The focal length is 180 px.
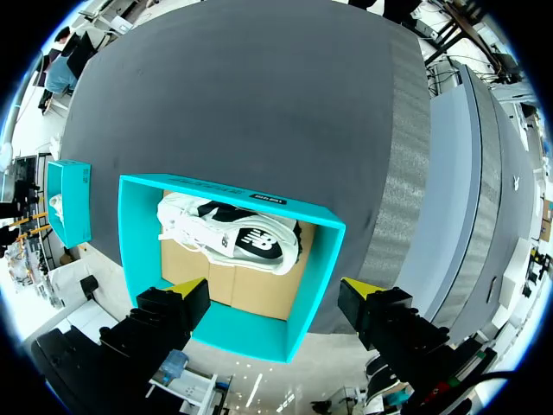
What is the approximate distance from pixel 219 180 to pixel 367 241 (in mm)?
338

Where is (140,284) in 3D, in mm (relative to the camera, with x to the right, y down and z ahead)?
(-317, 172, 317)

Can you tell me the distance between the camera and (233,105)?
0.33 metres

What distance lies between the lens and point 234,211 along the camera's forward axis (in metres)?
0.29

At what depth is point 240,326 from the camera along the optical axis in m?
0.35

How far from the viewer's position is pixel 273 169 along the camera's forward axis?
347 mm

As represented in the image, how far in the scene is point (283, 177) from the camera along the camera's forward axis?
347 millimetres

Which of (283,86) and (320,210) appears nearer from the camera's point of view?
(320,210)

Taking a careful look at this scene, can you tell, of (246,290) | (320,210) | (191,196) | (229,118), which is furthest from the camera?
(246,290)

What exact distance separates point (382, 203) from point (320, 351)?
37.05 inches

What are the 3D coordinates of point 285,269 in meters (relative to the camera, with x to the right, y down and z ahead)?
(0.014, 0.080, 0.245)

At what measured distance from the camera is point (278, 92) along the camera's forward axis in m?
0.32

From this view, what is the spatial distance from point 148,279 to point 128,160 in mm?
325

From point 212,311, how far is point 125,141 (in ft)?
1.70

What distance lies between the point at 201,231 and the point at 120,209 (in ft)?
0.56

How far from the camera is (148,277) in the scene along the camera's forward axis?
1.148ft

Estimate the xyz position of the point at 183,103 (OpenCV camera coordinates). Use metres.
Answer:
(-0.216, -0.255, 0.335)

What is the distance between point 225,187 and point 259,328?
0.32m

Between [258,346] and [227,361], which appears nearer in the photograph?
[258,346]

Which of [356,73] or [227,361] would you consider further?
[227,361]

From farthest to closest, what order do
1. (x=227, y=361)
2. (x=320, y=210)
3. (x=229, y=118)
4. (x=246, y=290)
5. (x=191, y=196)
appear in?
(x=227, y=361)
(x=246, y=290)
(x=229, y=118)
(x=191, y=196)
(x=320, y=210)

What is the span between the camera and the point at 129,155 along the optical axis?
36.8cm

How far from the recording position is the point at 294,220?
0.33 metres
